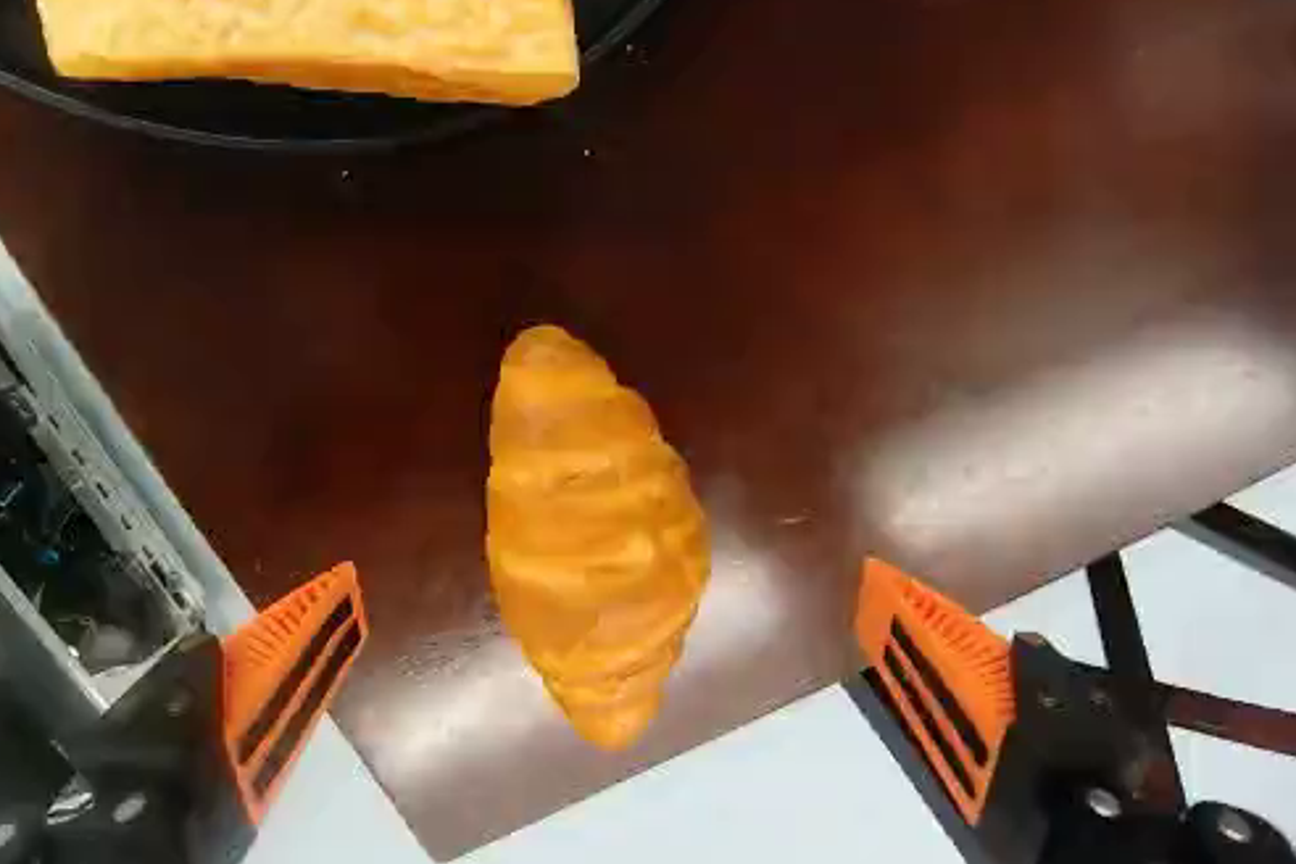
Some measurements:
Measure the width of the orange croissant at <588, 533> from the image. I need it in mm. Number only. 65
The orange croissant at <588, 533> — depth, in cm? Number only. 17.0
